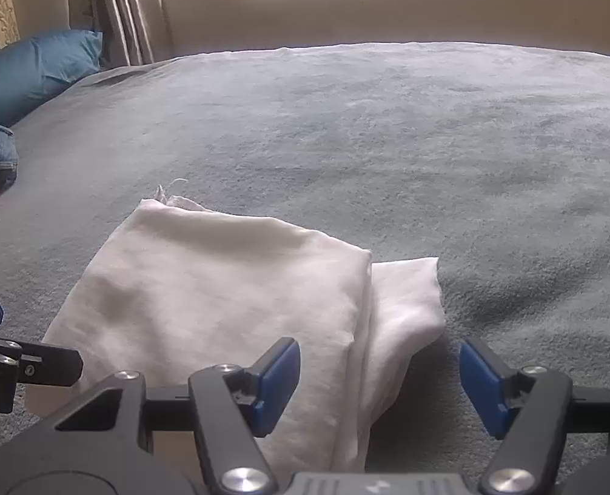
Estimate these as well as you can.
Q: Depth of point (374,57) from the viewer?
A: 72.6 cm
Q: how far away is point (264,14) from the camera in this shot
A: 154.0 cm
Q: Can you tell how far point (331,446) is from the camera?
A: 17.0 cm
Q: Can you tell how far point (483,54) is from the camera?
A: 68.3 cm
